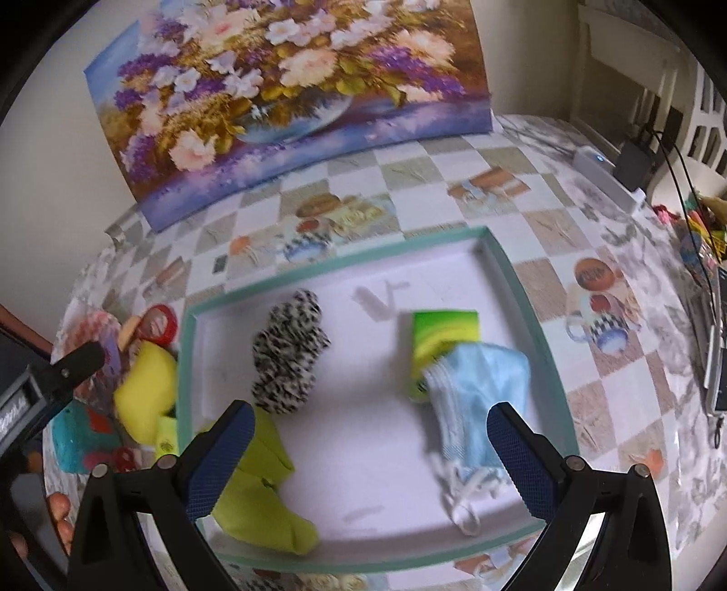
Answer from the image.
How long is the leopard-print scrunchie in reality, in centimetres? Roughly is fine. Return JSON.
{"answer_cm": 9}
